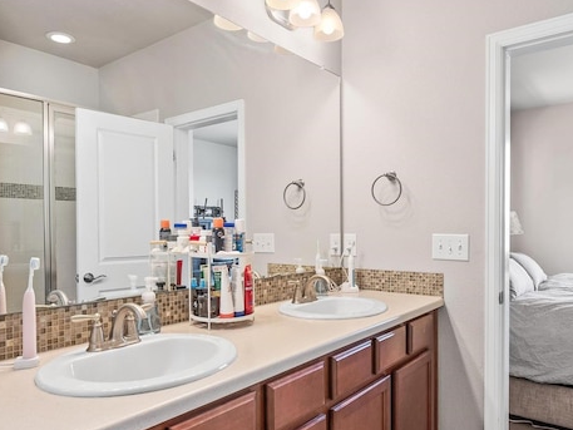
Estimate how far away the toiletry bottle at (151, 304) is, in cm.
135.8
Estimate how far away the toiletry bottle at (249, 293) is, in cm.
153.7
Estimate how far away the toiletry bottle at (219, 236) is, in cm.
156.2
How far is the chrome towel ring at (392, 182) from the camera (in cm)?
216.2
